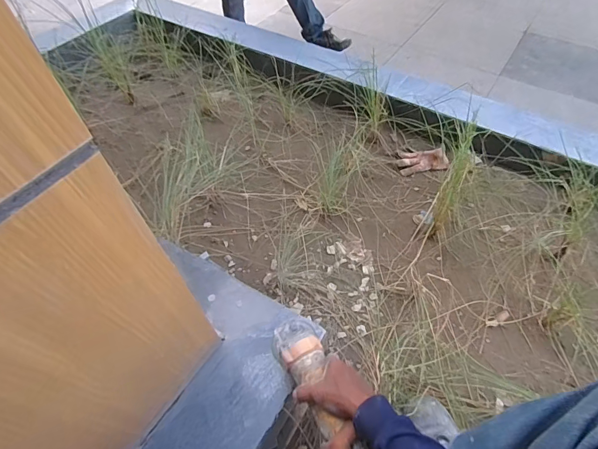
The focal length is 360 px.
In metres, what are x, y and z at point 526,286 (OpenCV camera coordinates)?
(0.564, 0.153, 0.865)

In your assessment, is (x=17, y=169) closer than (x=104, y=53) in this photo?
Yes

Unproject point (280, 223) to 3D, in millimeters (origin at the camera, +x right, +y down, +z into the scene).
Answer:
(-53, -3, 1052)

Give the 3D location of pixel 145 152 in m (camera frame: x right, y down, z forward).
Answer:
(-0.517, -0.246, 1.255)

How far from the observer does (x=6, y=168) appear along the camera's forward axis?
27.1 cm

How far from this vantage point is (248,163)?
1.169 m

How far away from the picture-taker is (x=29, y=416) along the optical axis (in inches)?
16.47

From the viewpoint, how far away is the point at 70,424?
49.4 cm

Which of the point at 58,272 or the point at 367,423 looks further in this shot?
the point at 367,423

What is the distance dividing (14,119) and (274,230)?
31.18 inches

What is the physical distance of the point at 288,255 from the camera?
3.153ft

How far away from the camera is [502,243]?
94.7cm

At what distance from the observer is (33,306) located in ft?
1.113

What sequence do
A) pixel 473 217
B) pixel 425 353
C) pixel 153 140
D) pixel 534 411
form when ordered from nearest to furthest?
pixel 534 411, pixel 425 353, pixel 473 217, pixel 153 140

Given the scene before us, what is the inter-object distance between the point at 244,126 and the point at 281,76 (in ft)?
0.675

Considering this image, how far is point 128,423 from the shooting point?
1.955 ft

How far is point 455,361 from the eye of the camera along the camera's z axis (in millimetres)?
764

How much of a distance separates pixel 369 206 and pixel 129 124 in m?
0.913

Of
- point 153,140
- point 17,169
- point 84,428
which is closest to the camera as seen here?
point 17,169

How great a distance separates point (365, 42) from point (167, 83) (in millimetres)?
1347

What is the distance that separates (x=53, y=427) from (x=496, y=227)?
1047 mm

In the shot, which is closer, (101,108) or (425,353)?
(425,353)

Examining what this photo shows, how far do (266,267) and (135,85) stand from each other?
947 millimetres
